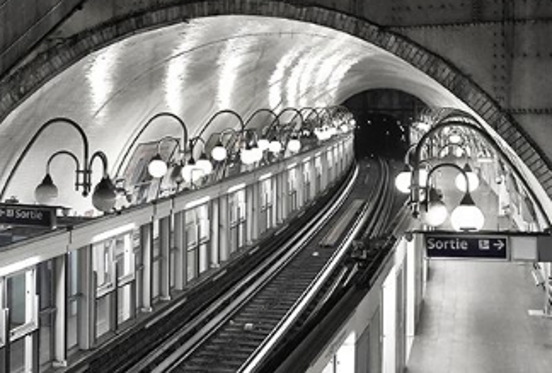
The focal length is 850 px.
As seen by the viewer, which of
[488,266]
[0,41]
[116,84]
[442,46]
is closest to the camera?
[0,41]

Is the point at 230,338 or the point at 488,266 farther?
the point at 488,266

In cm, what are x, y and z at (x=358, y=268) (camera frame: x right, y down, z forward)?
(129, 129, 1410)

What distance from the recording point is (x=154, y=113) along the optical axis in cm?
1877

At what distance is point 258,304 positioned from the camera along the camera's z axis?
47.7 feet

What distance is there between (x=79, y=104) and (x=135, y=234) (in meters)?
3.65

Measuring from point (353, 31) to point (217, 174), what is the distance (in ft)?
43.5

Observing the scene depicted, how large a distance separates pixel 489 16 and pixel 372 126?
142ft

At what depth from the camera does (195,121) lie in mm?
21474

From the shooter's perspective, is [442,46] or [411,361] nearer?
[442,46]

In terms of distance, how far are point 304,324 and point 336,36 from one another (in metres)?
5.37

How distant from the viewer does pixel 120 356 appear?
1262 cm

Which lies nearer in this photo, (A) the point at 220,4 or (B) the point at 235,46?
(A) the point at 220,4

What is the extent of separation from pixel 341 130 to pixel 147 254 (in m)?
23.5

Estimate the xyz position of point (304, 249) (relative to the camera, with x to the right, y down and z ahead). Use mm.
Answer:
(591, 1390, 19559)

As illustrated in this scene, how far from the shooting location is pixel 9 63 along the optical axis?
15.2 feet

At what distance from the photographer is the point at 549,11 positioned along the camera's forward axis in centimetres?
960

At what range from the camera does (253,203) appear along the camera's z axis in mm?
23682

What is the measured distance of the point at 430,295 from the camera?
23.0 meters

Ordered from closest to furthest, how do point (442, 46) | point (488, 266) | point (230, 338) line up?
point (442, 46)
point (230, 338)
point (488, 266)

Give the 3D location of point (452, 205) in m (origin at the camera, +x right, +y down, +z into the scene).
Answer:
(7.28, 0.71, 37.15)

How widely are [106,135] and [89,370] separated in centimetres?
703

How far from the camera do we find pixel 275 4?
10977 mm
